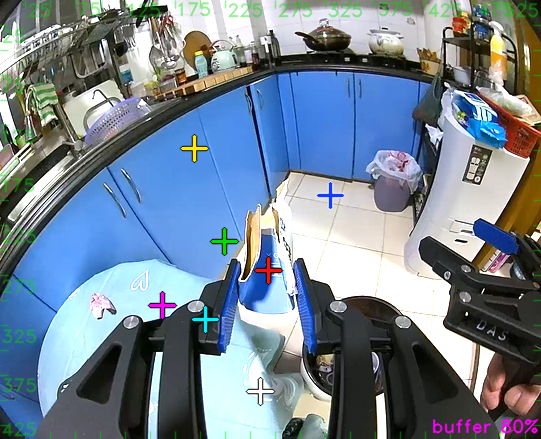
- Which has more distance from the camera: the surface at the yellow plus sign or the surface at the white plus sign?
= surface at the yellow plus sign
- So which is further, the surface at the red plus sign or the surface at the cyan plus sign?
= surface at the red plus sign
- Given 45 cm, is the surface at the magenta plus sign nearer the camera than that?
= yes
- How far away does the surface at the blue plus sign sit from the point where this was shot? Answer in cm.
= 137.3
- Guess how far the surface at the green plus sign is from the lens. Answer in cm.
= 98.4
